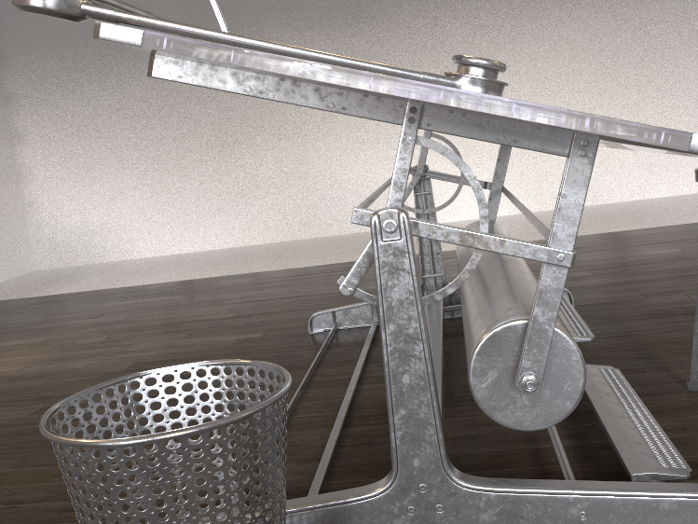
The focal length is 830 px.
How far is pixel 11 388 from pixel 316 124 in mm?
3875

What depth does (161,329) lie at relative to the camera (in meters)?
3.59

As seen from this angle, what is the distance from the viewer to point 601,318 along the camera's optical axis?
2.80m

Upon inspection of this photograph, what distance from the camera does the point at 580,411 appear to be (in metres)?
1.96

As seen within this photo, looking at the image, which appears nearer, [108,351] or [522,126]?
[522,126]

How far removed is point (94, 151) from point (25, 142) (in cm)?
59

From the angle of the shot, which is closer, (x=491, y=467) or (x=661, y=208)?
(x=491, y=467)

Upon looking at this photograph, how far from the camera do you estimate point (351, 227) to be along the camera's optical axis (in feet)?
21.1

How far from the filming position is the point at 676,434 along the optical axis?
1753mm

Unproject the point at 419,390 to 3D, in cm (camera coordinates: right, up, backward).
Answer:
(11, -21, -134)

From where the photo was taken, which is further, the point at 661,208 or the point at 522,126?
the point at 661,208

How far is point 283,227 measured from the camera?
21.3ft

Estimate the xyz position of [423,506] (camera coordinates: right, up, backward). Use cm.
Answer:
(12, -40, -137)

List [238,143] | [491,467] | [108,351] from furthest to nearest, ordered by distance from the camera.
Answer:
[238,143] → [108,351] → [491,467]

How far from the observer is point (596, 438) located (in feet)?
5.86

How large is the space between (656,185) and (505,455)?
487 centimetres

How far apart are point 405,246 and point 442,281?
1.79m

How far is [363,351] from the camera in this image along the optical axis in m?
2.69

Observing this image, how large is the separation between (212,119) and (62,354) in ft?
11.2

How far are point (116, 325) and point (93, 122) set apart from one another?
10.5ft

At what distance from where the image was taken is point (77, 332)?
378 cm

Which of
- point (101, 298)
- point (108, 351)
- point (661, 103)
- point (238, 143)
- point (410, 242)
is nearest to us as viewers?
point (410, 242)

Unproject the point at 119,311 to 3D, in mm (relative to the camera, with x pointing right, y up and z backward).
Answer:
(-1168, -253, -4192)
